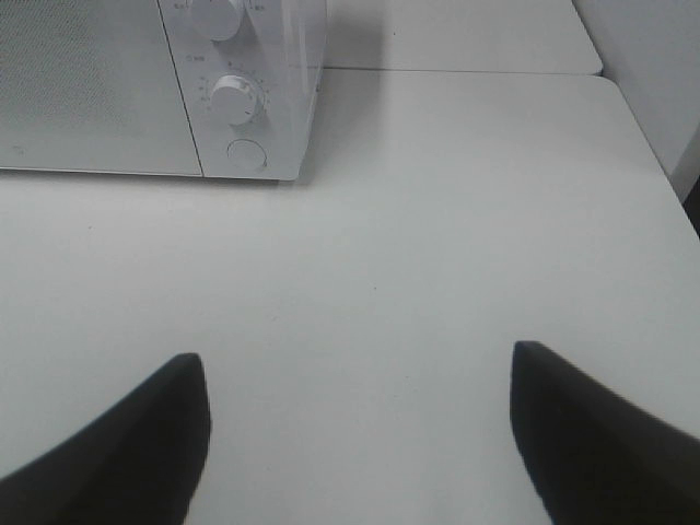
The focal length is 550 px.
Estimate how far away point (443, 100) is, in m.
0.635
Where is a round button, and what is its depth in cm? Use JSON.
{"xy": [248, 158], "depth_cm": 50.6}
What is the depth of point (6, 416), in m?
0.372
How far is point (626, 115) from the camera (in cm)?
61.7
